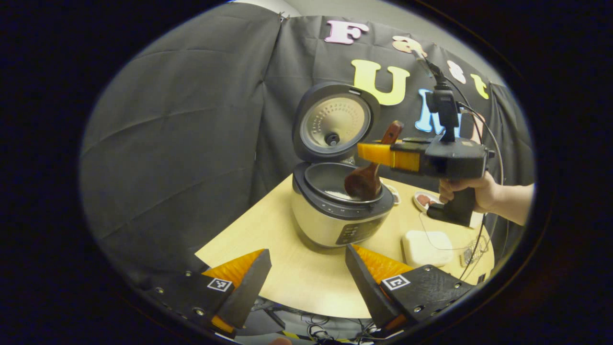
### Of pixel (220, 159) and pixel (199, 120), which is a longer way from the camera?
Pixel (220, 159)

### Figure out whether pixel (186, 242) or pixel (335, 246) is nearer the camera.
Pixel (335, 246)

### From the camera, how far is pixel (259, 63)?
26.5 in

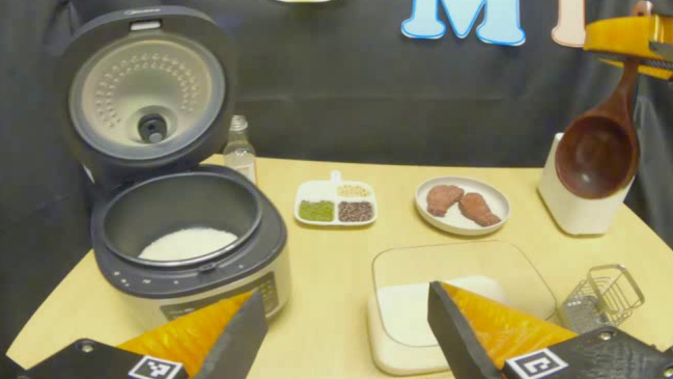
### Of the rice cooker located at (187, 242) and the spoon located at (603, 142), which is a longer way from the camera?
The rice cooker

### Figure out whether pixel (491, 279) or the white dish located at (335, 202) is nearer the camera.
Pixel (491, 279)

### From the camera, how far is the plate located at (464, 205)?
25.6 in

